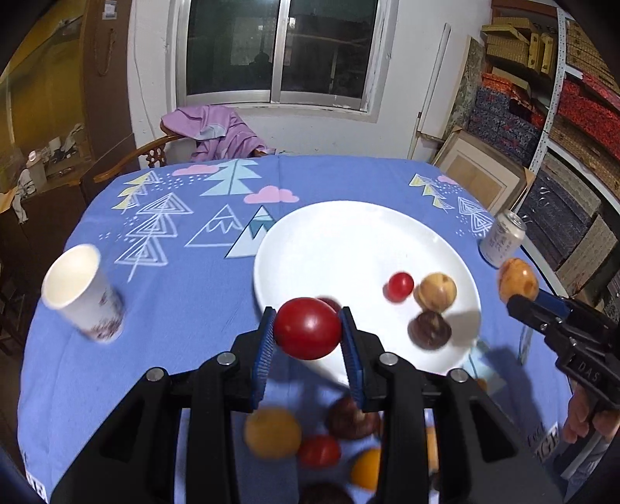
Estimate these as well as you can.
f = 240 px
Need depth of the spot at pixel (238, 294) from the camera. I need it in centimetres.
roughly 24 centimetres
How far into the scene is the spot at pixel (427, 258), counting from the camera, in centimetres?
roughly 29 centimetres
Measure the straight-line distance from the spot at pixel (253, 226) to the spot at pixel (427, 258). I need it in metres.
roughly 0.24 metres
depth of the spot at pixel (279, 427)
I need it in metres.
roughly 0.13 metres
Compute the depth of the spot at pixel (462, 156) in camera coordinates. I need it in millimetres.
roughly 1103 millimetres
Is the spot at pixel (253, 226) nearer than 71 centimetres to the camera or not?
yes
